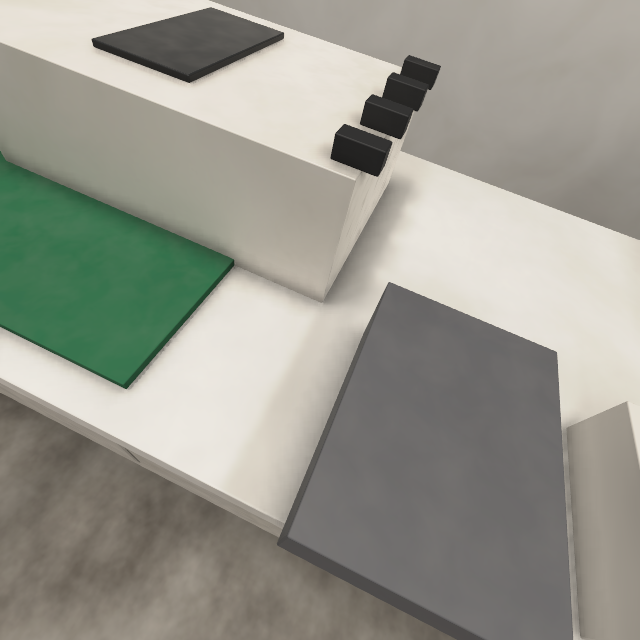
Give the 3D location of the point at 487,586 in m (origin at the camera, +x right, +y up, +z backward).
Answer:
(0.127, -0.201, -0.254)

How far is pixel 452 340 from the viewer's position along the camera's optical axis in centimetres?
39.0

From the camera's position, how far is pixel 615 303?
67.5 centimetres

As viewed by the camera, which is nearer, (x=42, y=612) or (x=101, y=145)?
(x=101, y=145)

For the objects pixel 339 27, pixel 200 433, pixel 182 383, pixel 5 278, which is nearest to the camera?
pixel 200 433

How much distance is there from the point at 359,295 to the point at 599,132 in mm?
1632

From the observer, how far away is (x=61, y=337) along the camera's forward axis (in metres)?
0.423

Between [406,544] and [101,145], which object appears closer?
[406,544]

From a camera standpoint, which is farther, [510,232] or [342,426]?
[510,232]

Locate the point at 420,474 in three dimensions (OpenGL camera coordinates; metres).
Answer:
(0.088, -0.135, -0.294)

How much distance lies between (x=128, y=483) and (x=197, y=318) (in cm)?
91.5

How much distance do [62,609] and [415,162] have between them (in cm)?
151.0

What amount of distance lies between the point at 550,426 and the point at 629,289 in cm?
58.2

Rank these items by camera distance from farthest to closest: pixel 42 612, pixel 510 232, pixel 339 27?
1. pixel 339 27
2. pixel 42 612
3. pixel 510 232

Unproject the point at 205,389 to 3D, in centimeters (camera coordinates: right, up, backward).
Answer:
(-14.6, -8.9, -43.0)

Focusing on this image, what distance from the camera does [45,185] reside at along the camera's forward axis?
57.7 centimetres

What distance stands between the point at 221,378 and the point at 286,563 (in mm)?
898

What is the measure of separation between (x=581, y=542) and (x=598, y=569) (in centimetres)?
3.3

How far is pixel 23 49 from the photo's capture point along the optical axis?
0.418 meters

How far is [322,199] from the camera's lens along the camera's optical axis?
40.5cm

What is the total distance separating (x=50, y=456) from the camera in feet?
3.598

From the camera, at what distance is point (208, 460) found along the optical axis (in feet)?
1.254

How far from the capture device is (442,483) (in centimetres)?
29.3
